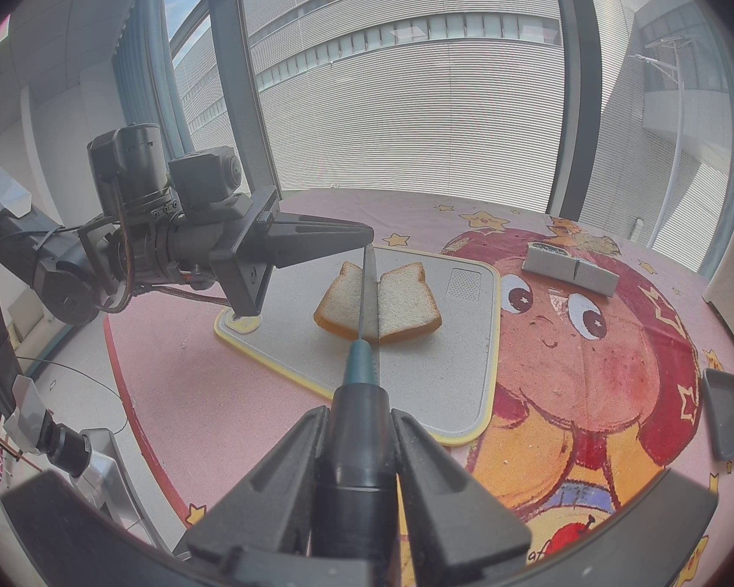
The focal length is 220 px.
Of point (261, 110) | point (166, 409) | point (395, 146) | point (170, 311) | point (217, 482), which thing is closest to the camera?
point (217, 482)

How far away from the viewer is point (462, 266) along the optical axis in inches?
9.33

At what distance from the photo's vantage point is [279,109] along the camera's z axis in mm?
897

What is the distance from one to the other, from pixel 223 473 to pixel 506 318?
241 millimetres

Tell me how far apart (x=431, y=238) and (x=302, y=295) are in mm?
187

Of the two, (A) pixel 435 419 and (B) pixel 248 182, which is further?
(B) pixel 248 182

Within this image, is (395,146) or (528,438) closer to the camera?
(528,438)

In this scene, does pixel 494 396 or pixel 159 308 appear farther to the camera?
pixel 159 308

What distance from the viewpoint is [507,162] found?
0.627 metres

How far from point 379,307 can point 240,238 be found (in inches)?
4.57

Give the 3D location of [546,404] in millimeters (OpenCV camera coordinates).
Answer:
(120, 73, 117)

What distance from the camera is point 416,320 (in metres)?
0.167

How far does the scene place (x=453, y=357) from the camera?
0.153 metres

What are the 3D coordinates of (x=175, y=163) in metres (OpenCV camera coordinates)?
(-0.117, -0.082, 0.100)

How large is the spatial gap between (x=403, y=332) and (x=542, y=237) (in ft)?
0.960

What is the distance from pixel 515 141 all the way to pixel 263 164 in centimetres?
121.4

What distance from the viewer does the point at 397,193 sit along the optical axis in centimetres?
47.0

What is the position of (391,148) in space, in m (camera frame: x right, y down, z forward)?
(0.099, -0.574, 0.801)

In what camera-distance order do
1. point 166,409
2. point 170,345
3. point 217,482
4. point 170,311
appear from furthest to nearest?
point 170,311 → point 170,345 → point 166,409 → point 217,482

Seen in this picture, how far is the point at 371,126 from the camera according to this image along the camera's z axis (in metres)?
0.775

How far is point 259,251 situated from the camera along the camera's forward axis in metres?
0.142

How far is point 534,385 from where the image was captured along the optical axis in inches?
5.08

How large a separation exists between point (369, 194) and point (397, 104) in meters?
0.515
